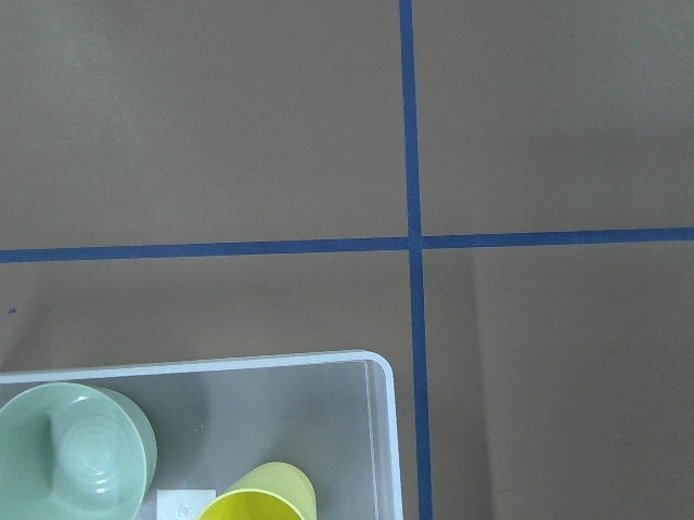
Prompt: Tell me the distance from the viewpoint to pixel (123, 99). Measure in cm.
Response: Roughly 39.9cm.

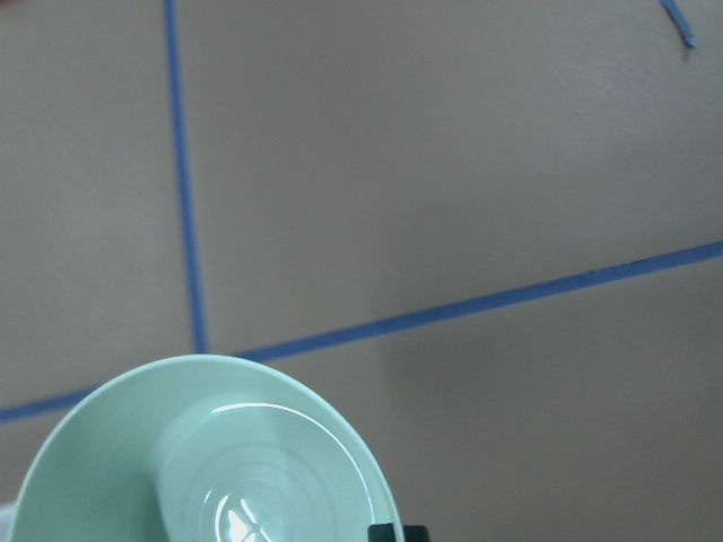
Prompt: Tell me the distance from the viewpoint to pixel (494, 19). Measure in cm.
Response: Roughly 41.9cm.

